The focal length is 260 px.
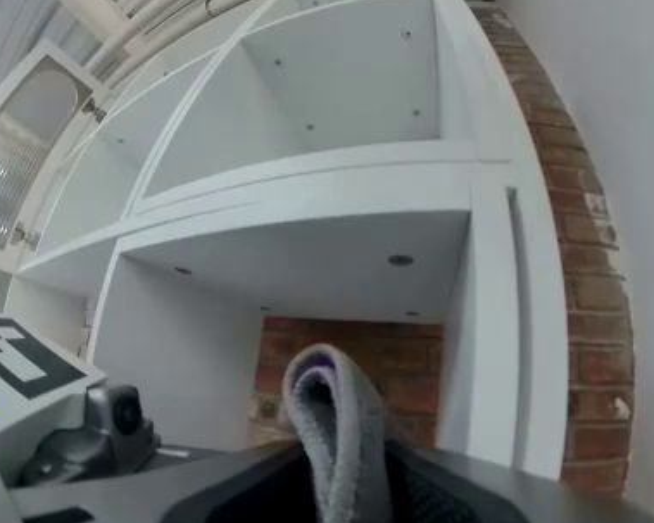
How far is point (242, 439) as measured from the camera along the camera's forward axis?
0.999ft

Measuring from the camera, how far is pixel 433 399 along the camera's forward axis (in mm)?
325

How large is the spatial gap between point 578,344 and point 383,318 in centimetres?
32.2

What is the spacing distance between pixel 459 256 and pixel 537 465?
4.15 inches

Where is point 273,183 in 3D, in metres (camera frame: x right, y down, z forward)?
(-0.030, -0.045, 0.148)

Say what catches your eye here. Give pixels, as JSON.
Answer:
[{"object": "cloth", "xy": [340, 465]}]

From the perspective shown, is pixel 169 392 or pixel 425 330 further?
pixel 425 330

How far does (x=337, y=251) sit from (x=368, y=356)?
288mm

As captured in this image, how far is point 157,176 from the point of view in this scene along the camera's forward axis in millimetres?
226

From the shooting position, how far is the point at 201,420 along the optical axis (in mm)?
248

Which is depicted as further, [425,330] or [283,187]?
[425,330]

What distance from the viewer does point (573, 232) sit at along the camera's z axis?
1.155 ft

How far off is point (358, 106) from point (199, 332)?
41.1cm

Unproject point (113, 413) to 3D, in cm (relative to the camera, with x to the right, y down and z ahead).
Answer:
(-9.1, 5.8, 8.0)

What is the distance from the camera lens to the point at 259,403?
413 millimetres

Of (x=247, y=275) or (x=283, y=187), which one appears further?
(x=247, y=275)

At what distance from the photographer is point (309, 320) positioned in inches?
17.52

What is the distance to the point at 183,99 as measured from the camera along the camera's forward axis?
0.28m
